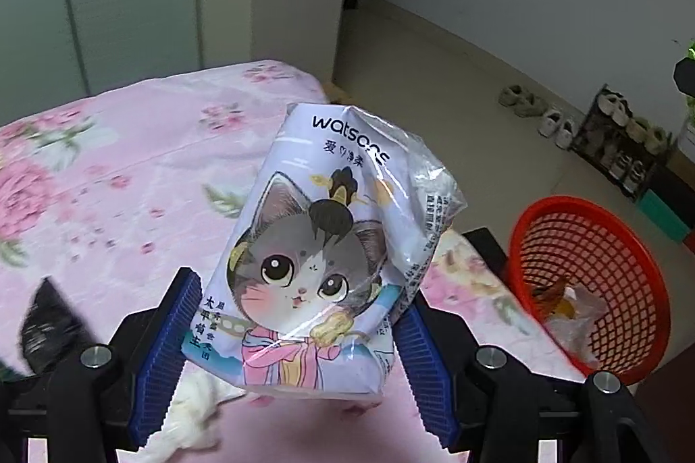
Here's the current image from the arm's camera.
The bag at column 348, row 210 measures 2 inches across.
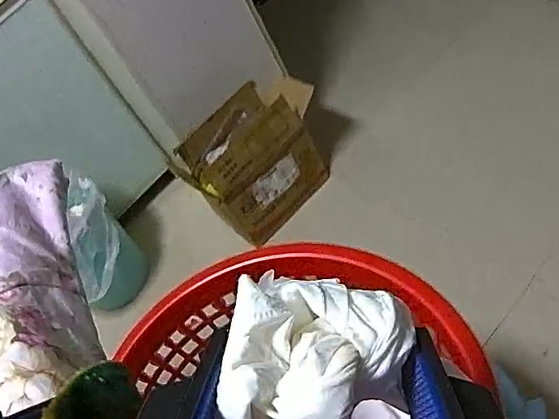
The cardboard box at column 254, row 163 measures 12 inches across.
